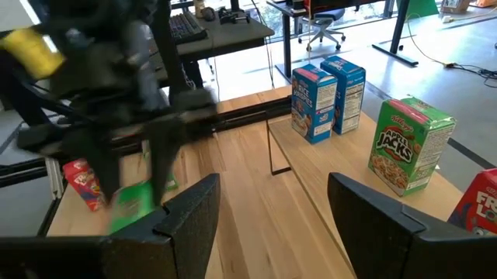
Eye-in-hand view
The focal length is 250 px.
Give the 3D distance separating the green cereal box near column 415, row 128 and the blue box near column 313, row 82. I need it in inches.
6.2 inches
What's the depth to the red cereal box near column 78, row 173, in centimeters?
52.6 centimeters
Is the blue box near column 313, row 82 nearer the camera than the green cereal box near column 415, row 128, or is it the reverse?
The green cereal box
